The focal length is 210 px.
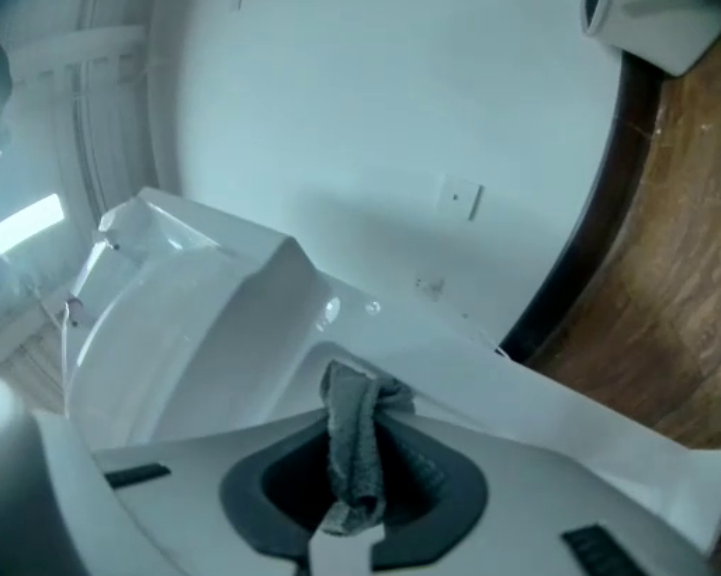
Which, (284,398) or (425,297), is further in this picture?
(425,297)

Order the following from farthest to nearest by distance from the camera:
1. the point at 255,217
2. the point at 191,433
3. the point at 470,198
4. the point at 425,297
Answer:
the point at 255,217, the point at 425,297, the point at 470,198, the point at 191,433

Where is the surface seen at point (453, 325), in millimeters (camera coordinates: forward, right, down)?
(634, 295, 116)

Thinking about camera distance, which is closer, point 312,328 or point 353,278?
point 312,328

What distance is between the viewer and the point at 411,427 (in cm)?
7.9

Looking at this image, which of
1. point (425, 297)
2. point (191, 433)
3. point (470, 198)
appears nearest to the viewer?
point (191, 433)

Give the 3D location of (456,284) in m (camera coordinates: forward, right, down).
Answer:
(0.579, 0.274, -0.012)

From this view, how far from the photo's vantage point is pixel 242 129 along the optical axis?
2.426ft

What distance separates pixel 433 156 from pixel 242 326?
1.833ft

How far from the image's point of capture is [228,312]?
0.310 feet

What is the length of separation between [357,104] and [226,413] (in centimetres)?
70.7

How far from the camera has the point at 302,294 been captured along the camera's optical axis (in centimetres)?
13.4

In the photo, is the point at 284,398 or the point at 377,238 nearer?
the point at 284,398

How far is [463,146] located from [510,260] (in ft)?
0.985

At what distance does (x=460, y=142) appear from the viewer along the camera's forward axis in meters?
0.421

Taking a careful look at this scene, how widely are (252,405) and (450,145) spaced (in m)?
0.594

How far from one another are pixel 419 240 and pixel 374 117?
36.4 cm

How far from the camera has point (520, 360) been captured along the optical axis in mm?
527

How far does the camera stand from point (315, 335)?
0.419 ft

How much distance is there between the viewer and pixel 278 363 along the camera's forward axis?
0.393 ft

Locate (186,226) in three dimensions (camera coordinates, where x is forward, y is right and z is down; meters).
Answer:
(0.153, -0.151, -0.055)

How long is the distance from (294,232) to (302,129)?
381 millimetres

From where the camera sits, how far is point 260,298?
0.353 feet
